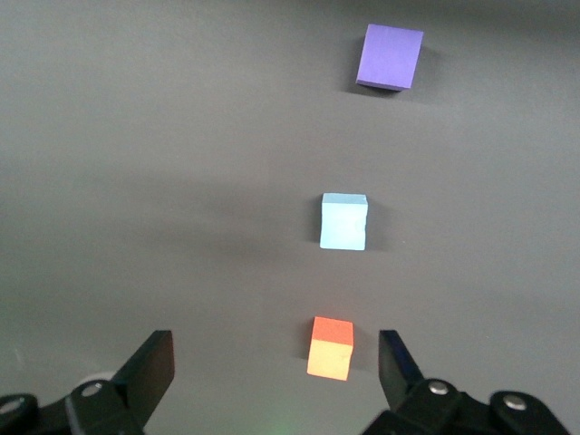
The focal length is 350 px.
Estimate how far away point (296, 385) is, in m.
0.604
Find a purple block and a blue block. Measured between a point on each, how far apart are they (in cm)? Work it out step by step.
Purple block: at (391, 56), depth ≈ 39.2 cm
Blue block: at (343, 221), depth ≈ 45.1 cm
Gap across the image ≈ 19.1 cm
Depth gap = 45.1 - 39.2 = 5.9 cm
Distance = √(gap across the image² + depth gap²) = √(19.1² + 5.9²) = 20.0 cm
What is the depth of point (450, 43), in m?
0.430
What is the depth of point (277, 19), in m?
0.450
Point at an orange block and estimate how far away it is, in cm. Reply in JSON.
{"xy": [330, 348], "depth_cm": 50.8}
